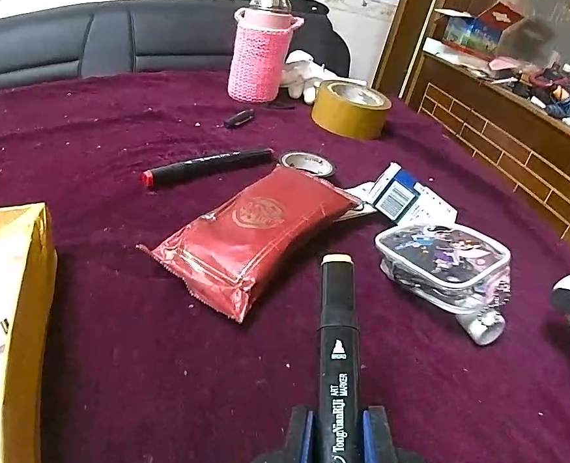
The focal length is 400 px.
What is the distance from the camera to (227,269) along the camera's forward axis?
0.807 ft

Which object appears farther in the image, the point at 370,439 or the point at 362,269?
the point at 362,269

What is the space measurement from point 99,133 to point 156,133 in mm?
72

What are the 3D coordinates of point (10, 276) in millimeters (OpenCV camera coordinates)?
(-165, 17, 199)

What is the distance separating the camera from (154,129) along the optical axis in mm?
459

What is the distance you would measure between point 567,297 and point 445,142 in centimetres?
40.4

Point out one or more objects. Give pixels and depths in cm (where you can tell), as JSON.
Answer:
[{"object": "pink-sleeved bottle", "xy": [262, 53], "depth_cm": 54.3}, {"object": "black art marker", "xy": [336, 370], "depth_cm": 11.7}, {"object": "red pouch", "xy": [253, 232], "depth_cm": 27.0}, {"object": "clear printed pouch", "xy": [441, 261]}, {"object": "brown tape roll", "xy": [350, 107], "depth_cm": 52.1}, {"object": "small tape roll", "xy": [308, 162]}]

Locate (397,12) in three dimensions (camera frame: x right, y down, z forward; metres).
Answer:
(0.453, -1.008, 1.557)

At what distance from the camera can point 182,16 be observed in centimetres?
133.6

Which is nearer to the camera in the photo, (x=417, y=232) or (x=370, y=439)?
(x=370, y=439)

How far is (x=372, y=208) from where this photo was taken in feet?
1.17

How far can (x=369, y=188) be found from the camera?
37.5 cm

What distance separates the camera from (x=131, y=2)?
4.225 feet

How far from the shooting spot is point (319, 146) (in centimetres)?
49.2

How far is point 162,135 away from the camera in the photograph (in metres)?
0.45

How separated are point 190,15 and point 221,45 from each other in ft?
0.58

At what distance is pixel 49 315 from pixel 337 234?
0.757 feet
